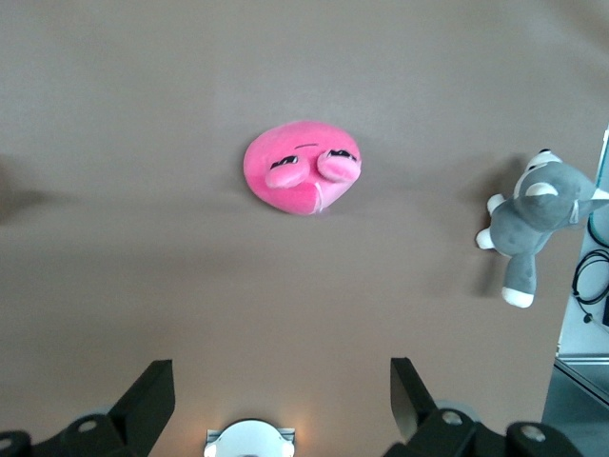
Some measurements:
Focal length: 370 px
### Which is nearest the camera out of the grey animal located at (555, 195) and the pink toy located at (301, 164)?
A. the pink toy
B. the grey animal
A

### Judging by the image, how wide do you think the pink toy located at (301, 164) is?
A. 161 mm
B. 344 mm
A

